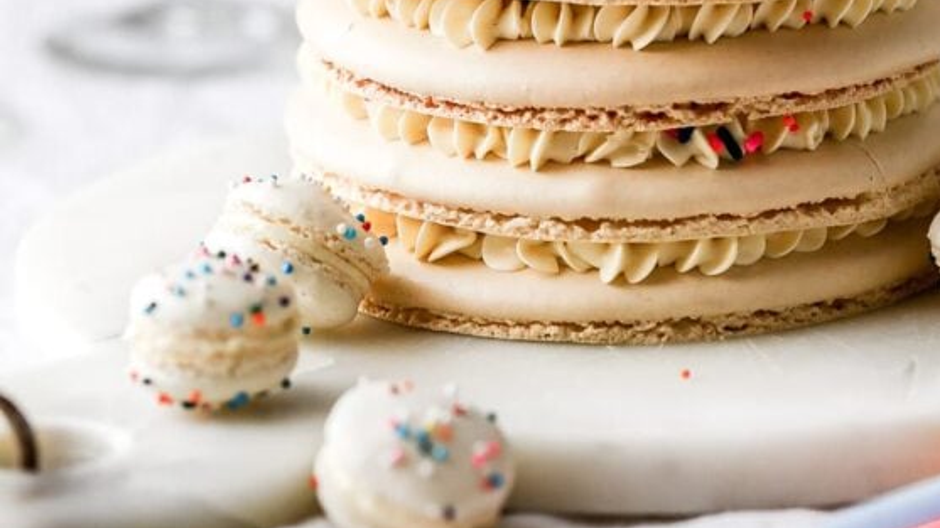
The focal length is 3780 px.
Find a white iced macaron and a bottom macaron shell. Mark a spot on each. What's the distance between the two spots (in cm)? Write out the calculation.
White iced macaron: at (410, 468), depth ≈ 69.7 cm
Bottom macaron shell: at (660, 301), depth ≈ 77.9 cm
Offset in the image plane ≈ 5.3 cm
Depth offset = 77.9 - 69.7 = 8.2 cm
Total distance = √(offset in the image plane² + depth offset²) = √(5.3² + 8.2²) = 9.8 cm
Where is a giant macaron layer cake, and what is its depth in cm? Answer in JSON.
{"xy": [625, 21], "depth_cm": 77.6}
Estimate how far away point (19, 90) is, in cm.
104.1
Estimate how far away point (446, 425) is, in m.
0.701
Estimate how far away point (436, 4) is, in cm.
78.7
